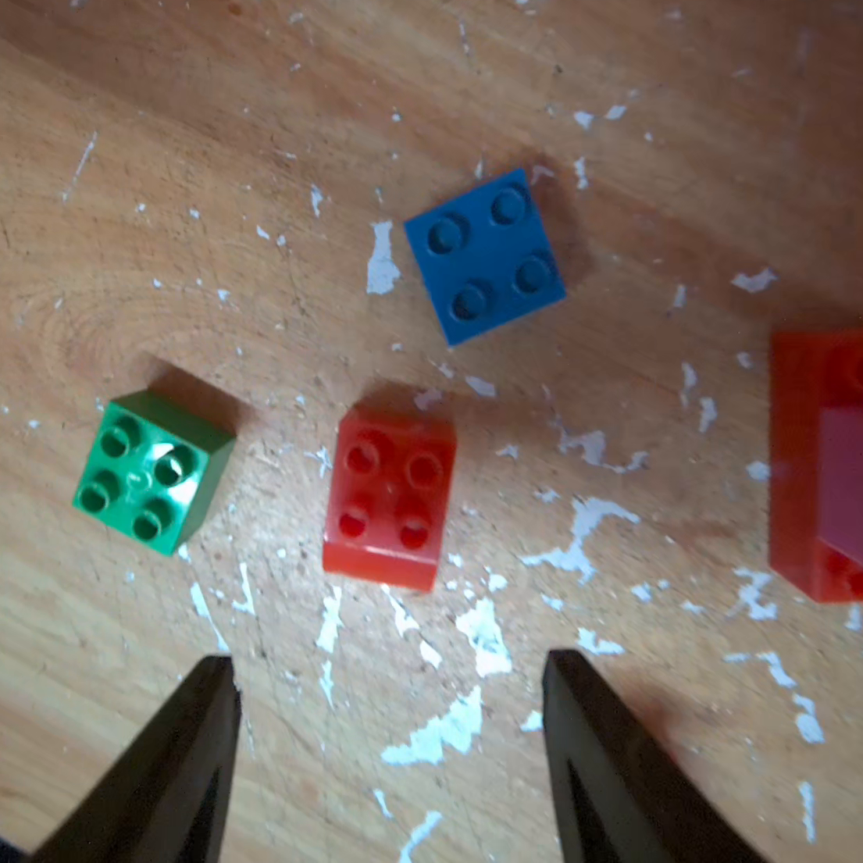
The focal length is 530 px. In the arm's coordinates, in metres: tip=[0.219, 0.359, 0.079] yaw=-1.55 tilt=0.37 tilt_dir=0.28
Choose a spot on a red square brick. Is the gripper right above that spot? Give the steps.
Red square brick: at (392, 493)
Spot straight below the gripper: (411, 562)
Offset right in the image ≈ -0.006 m
Offset up in the image ≈ 0.018 m
Image right, in the arm's axes = (cos(yaw), sin(yaw)) = (cos(-1.55), sin(-1.55)) = (0.021, -1.000)
Image up, in the arm's axes = (-sin(yaw), cos(yaw)) = (1.000, 0.021)
Move = offset right * image right + offset up * image up = -0.006 * (0.021, -1.000) + 0.018 * (1.000, 0.021) = (0.018, 0.006) m
Goal = tip + move = (0.219, 0.359) + (0.018, 0.006) = (0.237, 0.365) m
Distance to move = sqrt(0.018^2 + 0.006^2) = 0.019 m
Lined up (within 0.02 m)? 0.019 < 0.02, so yes
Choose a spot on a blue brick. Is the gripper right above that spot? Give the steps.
Blue brick: at (486, 255)
Spot straight below the gripper: (411, 562)
Offset right in the image ≈ 0.018 m
Offset up in the image ≈ 0.077 m
Image right, in the arm's axes = (cos(yaw), sin(yaw)) = (cos(-1.55), sin(-1.55)) = (0.021, -1.000)
Image up, in the arm's axes = (-sin(yaw), cos(yaw)) = (1.000, 0.021)
Move = offset right * image right + offset up * image up = 0.018 * (0.021, -1.000) + 0.077 * (1.000, 0.021) = (0.077, -0.016) m
Goal = tip + move = (0.219, 0.359) + (0.077, -0.016) = (0.296, 0.343) m
Distance to move = sqrt(0.077^2 + (-0.016)^2) = 0.079 m
Lined up (within 0.02 m)? 0.079 >= 0.02, so no
